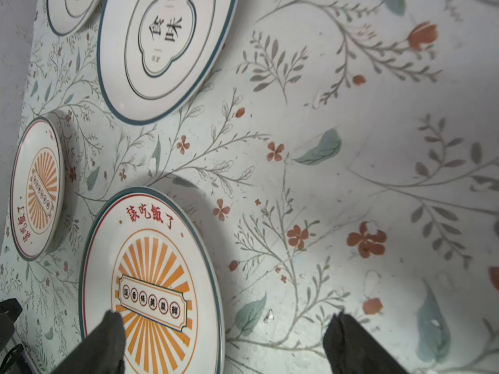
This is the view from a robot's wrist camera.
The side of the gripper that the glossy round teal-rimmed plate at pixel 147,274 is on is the left.
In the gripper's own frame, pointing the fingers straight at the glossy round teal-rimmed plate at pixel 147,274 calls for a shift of 71 millimetres left and 79 millimetres down.
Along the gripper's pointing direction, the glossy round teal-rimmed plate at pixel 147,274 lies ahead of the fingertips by 104 millimetres.
